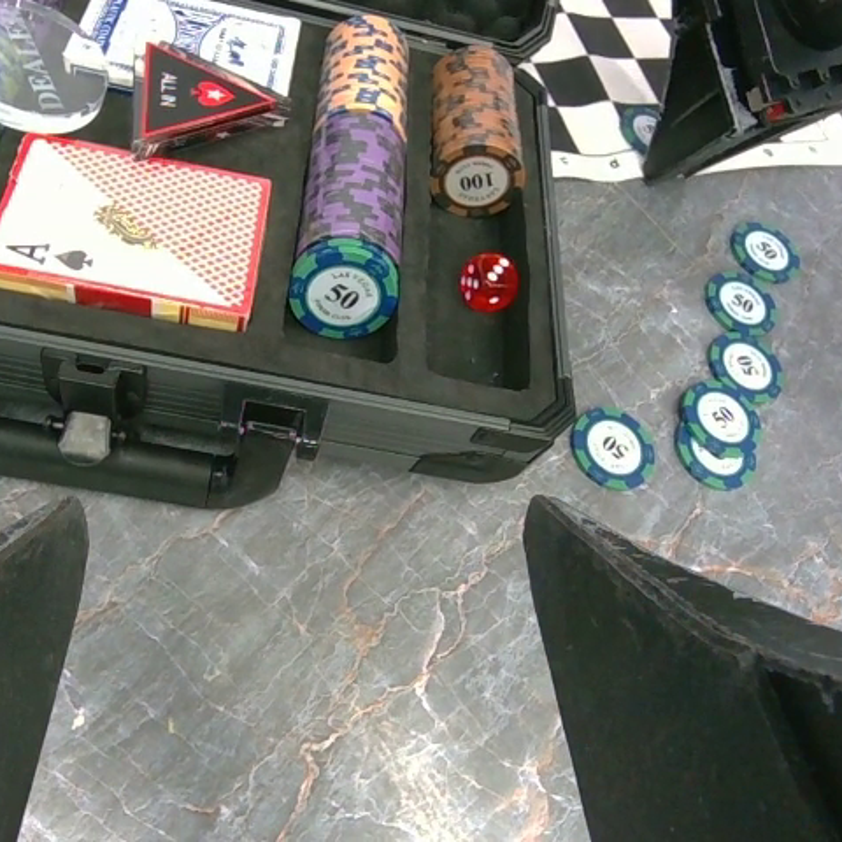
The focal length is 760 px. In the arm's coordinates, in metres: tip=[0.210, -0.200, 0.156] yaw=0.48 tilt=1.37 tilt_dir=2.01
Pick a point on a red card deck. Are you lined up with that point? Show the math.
Red card deck: pixel (125, 235)
Spot straight below the gripper: (238, 657)
Error right in the picture ≈ -0.050 m
Error up in the picture ≈ 0.124 m
Picture right, in the arm's axes = (cos(yaw), sin(yaw)) = (cos(0.48), sin(0.48)) = (0.887, 0.462)
Picture up, in the arm's axes = (-sin(yaw), cos(yaw)) = (-0.462, 0.887)
Move = error right × picture right + error up × picture up = -0.050 × (0.887, 0.462) + 0.124 × (-0.462, 0.887) = (-0.102, 0.087) m
New position = tip + move = (0.210, -0.200) + (-0.102, 0.087) = (0.108, -0.113) m
Distance to move = √((-0.102)² + 0.087²) = 0.134 m
Lined up (within 0.02 m)? 0.134 ≥ 0.02, so no
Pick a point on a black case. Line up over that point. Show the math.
Black case: pixel (27, 385)
Spot straight below the gripper: (238, 657)
Error right in the picture ≈ -0.080 m
Error up in the picture ≈ 0.081 m
Picture right, in the arm's axes = (cos(yaw), sin(yaw)) = (cos(0.48), sin(0.48)) = (0.887, 0.462)
Picture up, in the arm's axes = (-sin(yaw), cos(yaw)) = (-0.462, 0.887)
Move = error right × picture right + error up × picture up = -0.080 × (0.887, 0.462) + 0.081 × (-0.462, 0.887) = (-0.108, 0.035) m
New position = tip + move = (0.210, -0.200) + (-0.108, 0.035) = (0.102, -0.165) m
Distance to move = √((-0.108)² + 0.035²) = 0.114 m
Lined up to begin with (within 0.02 m)? 0.114 ≥ 0.02, so no
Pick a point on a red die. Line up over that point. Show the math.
Red die: pixel (486, 279)
Spot straight below the gripper: (238, 657)
Error right in the picture ≈ 0.089 m
Error up in the picture ≈ 0.138 m
Picture right, in the arm's axes = (cos(yaw), sin(yaw)) = (cos(0.48), sin(0.48)) = (0.887, 0.462)
Picture up, in the arm's axes = (-sin(yaw), cos(yaw)) = (-0.462, 0.887)
Move = error right × picture right + error up × picture up = 0.089 × (0.887, 0.462) + 0.138 × (-0.462, 0.887) = (0.015, 0.164) m
New position = tip + move = (0.210, -0.200) + (0.015, 0.164) = (0.225, -0.036) m
Distance to move = √(0.015² + 0.164²) = 0.165 m
Lined up to begin with (within 0.02 m)? 0.165 ≥ 0.02, so no
